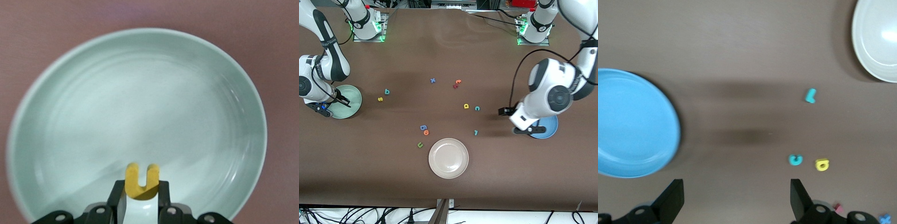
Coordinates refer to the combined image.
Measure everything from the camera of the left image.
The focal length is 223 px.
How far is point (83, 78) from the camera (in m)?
0.161
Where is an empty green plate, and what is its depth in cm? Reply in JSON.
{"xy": [202, 90], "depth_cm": 18.2}
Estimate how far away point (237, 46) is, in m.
0.183
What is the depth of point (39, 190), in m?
0.172
